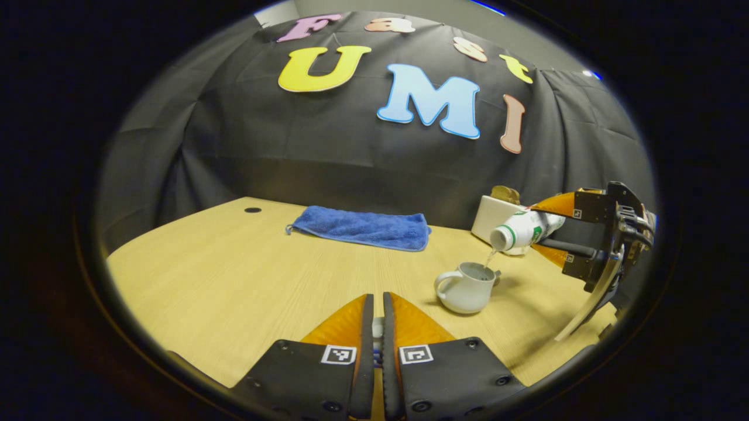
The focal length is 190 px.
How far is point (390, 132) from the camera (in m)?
0.599
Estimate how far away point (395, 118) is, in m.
0.587
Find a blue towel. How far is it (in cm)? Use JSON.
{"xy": [391, 231], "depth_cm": 48.1}
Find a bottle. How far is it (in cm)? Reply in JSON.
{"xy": [529, 225], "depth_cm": 23.1}
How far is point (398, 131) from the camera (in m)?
0.598
